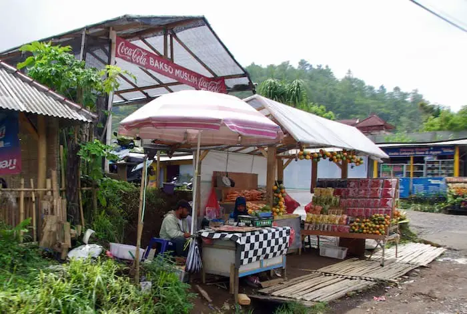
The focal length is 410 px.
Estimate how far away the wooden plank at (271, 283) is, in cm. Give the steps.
Edges: (261, 285), (284, 279)
True span ~ 40.3 cm
Span in the image = sqrt((284 - 261)**2 + (285 - 279)**2) = 24 px
Depth = focal length * true span / span in the image = 410 * 40.3 / 24 = 688.5 cm
